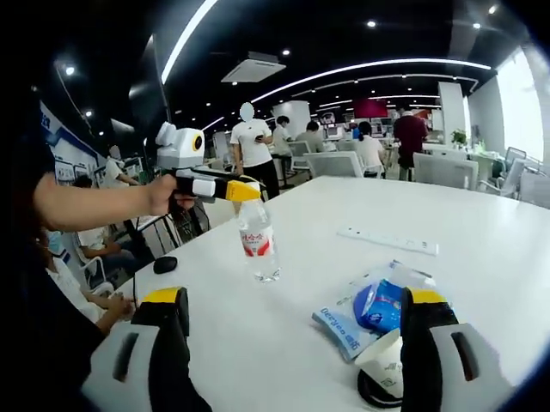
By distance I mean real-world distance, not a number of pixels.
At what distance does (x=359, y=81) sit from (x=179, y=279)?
229.00 inches

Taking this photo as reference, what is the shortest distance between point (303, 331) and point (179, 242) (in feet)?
6.498

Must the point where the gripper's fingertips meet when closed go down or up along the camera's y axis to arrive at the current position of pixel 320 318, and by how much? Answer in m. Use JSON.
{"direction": "down", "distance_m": 0.118}

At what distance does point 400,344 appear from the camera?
5.00 inches

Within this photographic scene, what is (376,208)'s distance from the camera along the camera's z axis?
638 mm

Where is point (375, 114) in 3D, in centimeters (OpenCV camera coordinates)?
(153.5, -169.1, 268.2)

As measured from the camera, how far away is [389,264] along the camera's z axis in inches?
13.40

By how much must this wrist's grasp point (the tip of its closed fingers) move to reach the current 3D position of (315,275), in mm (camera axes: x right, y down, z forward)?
(46, 94, 256)

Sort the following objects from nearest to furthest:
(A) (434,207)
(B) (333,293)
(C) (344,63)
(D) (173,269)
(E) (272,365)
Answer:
(E) (272,365) < (B) (333,293) < (D) (173,269) < (A) (434,207) < (C) (344,63)

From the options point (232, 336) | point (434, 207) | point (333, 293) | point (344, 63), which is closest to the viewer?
point (232, 336)

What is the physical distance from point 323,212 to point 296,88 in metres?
5.547

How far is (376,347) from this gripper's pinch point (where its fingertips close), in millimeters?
160

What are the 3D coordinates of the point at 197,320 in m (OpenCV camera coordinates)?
(-0.193, 0.233, 0.291)

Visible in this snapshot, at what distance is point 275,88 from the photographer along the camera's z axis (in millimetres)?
4210

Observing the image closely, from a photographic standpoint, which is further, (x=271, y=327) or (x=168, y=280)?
(x=168, y=280)

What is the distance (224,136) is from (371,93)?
493.1cm

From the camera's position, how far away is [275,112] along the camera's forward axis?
16.612ft

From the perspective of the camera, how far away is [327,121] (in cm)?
348.3

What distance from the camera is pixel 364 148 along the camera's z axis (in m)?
2.217

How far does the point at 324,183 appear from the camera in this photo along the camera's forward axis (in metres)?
1.050

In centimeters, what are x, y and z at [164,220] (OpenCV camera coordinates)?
(-121.3, 10.8, 145.6)

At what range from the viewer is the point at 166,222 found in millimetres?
1474

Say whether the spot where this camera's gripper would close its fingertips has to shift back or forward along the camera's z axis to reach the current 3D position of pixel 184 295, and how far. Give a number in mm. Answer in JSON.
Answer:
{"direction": "back", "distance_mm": 41}

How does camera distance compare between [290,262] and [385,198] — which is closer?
[290,262]

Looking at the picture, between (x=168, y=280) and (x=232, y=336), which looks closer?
(x=232, y=336)

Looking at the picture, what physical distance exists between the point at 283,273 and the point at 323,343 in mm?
206

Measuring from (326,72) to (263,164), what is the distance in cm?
320.5
